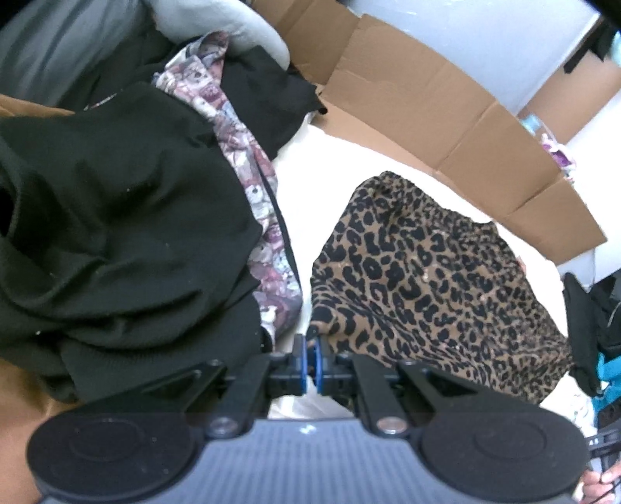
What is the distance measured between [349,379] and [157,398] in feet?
0.197

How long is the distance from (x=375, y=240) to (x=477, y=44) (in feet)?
1.449

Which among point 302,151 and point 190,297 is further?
point 302,151

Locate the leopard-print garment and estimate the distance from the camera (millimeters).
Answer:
[426, 279], 311 millimeters

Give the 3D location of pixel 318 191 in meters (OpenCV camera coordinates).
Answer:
(0.005, -0.086, 0.323)

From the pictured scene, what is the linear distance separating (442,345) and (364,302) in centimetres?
10.7

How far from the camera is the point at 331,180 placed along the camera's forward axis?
0.346 metres

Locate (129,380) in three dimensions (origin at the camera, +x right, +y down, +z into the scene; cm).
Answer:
(-10.1, 6.2, 12.6)

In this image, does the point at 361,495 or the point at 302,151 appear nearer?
the point at 361,495

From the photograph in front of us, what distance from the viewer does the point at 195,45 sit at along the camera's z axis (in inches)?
8.46

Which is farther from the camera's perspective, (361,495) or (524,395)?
(524,395)

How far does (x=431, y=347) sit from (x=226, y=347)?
21.6cm

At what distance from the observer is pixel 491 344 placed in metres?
0.317

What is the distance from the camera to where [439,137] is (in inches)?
18.93

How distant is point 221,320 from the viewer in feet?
0.585

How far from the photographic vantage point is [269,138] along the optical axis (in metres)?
0.284

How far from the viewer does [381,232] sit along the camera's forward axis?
295 mm

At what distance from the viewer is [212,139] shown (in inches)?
8.99
